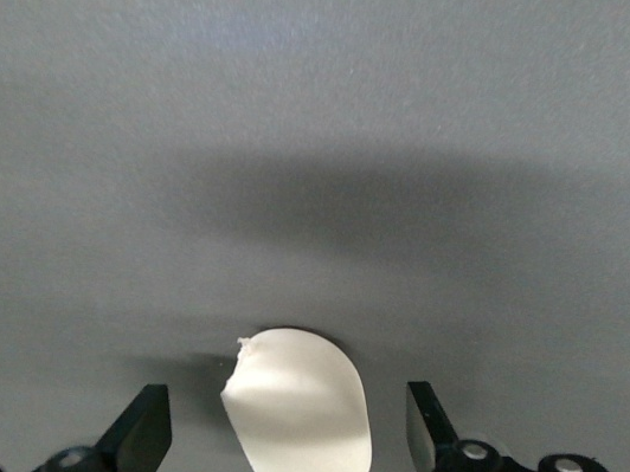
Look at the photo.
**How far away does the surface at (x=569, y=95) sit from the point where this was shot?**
14.5 cm.

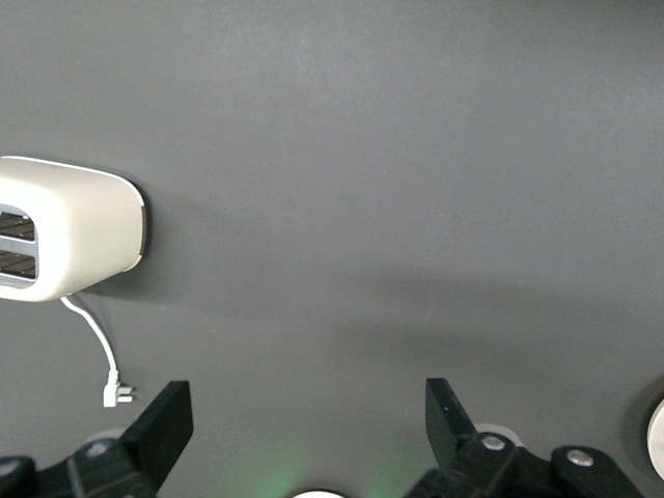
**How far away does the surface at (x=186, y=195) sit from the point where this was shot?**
54.6 cm.

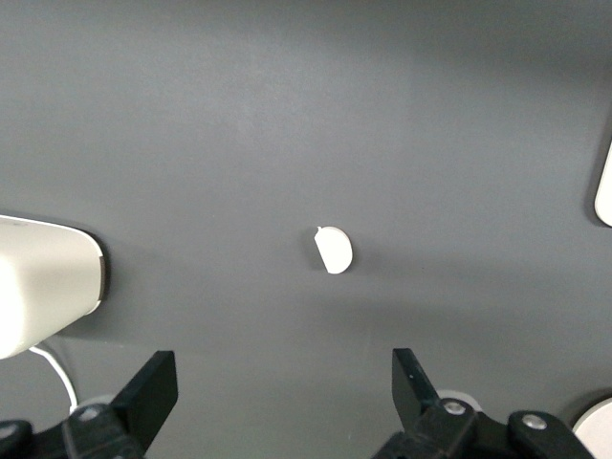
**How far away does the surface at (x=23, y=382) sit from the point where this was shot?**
60.9 cm.

